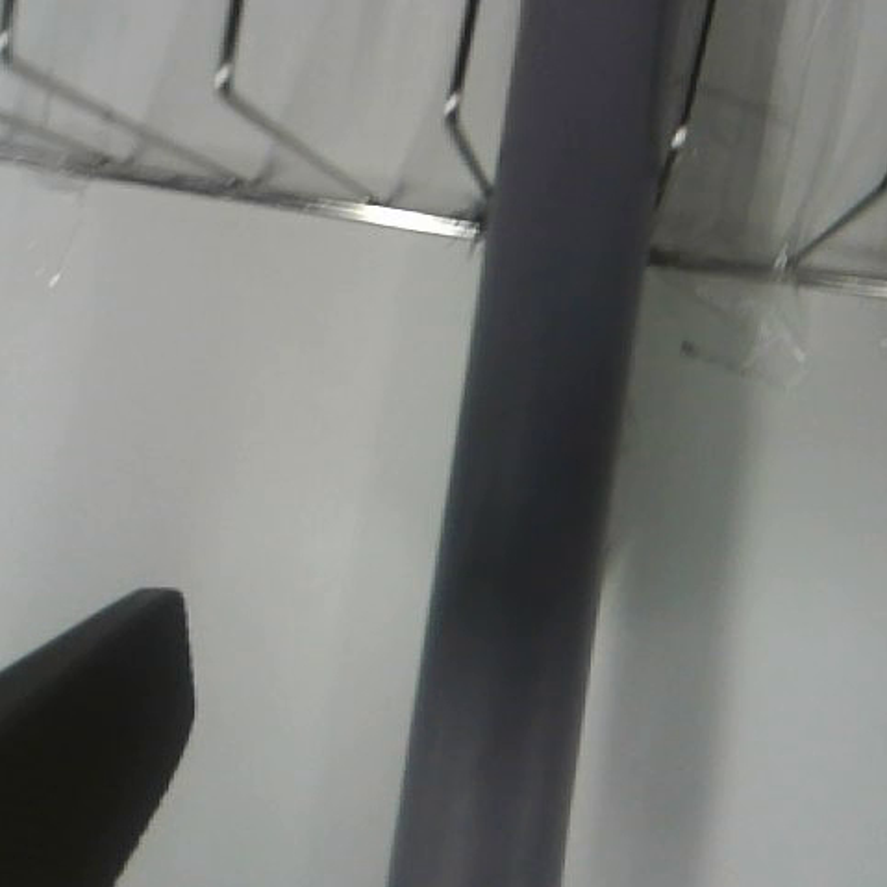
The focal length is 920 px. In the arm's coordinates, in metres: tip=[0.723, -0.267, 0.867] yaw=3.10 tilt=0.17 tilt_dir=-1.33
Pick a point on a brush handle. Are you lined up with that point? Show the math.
Brush handle: at (536, 463)
Where the gripper would land: (568, 554)
Gap right in the image ≈ -0.006 m
Gap up in the image ≈ 0.015 m
Image right, in the arm's axes = (cos(yaw), sin(yaw)) = (cos(3.10), sin(3.10)) = (-0.999, 0.042)
Image up, in the arm's axes = (-sin(yaw), cos(yaw)) = (-0.042, -0.999)
Move = gap right × image right + gap up × image up = -0.006 × (-0.999, 0.042) + 0.015 × (-0.042, -0.999) = (0.005, -0.015) m
Goal = tip + move = (0.723, -0.267) + (0.005, -0.015) = (0.728, -0.282) m
Distance to move = √(0.005² + (-0.015)²) = 0.016 m
Lined up (within 0.02 m)? 0.016 < 0.02, so yes
